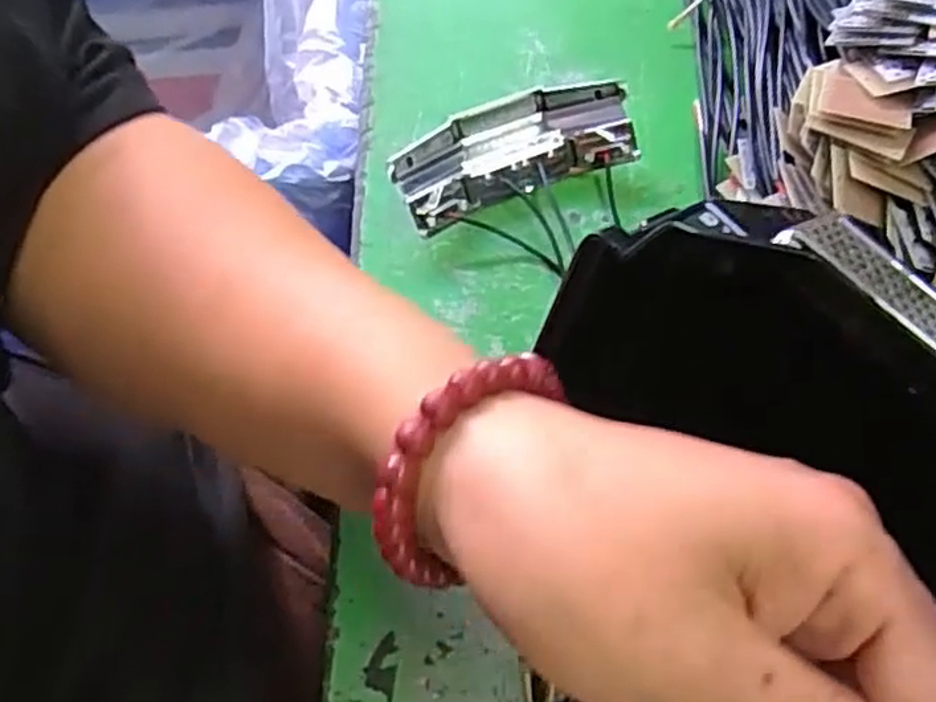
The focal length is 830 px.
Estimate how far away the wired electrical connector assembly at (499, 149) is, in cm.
33.9
